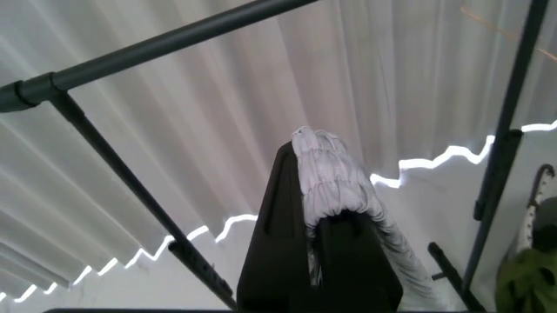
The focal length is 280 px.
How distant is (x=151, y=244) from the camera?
5.046 feet

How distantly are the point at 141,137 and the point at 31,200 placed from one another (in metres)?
0.60

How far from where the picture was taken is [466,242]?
46.36 inches

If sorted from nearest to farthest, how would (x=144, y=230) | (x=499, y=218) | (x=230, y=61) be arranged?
1. (x=230, y=61)
2. (x=499, y=218)
3. (x=144, y=230)

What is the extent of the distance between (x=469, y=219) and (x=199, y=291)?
1.27 m

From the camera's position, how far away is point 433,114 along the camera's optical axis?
4.333 feet

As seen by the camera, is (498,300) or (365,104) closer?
(498,300)

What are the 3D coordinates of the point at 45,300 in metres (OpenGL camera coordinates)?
(-1.292, -0.787, -1.551)

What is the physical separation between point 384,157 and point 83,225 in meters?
1.51

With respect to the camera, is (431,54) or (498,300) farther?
(431,54)

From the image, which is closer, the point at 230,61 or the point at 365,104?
the point at 230,61

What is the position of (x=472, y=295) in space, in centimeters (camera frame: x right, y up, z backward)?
(69.0, -48.8, -100.3)

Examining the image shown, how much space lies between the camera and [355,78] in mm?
1152

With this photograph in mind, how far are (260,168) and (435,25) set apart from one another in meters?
0.93

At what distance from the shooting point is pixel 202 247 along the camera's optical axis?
1.51 metres

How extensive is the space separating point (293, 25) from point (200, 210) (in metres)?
0.97

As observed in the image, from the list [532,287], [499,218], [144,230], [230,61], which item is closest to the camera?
[532,287]

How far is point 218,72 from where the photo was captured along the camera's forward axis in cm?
104.5

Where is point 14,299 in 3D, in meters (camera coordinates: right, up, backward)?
(-1.513, -0.807, -1.606)

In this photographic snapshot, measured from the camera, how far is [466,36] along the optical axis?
112.3 centimetres

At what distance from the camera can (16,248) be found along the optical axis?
53.76 inches

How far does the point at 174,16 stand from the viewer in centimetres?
90.0

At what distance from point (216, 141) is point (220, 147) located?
0.130ft
